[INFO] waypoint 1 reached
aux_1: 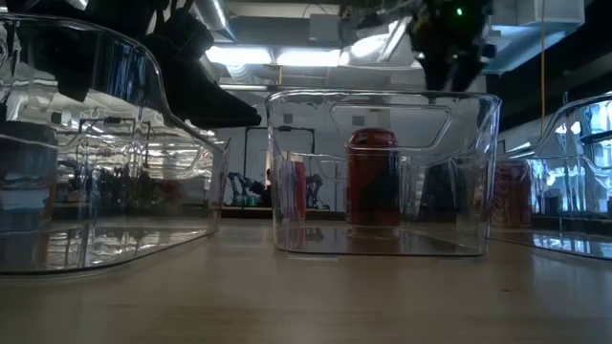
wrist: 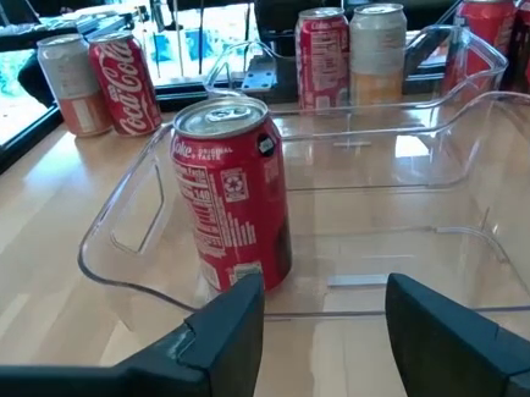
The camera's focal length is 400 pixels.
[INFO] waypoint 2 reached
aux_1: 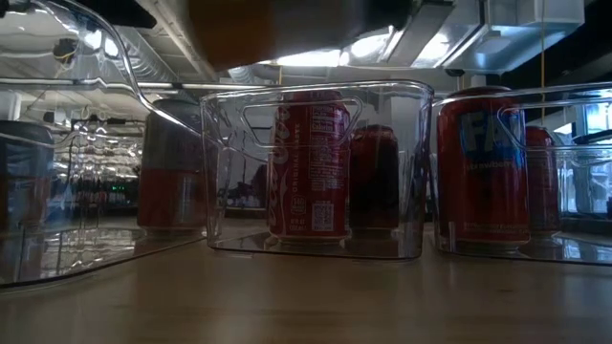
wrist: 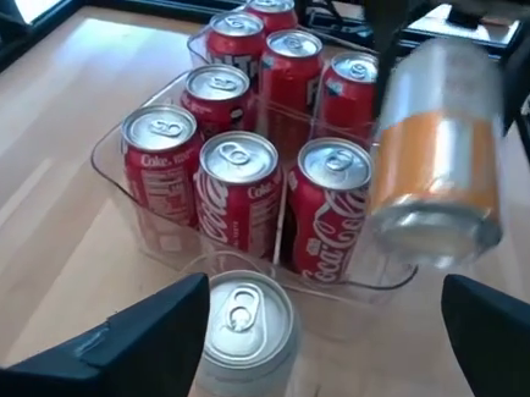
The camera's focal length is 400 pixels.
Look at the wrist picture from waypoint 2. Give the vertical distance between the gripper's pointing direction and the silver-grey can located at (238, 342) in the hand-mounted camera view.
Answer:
Down 6.4 centimetres
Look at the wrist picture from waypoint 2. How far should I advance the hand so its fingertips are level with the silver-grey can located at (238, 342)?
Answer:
Approximately 6.4 centimetres
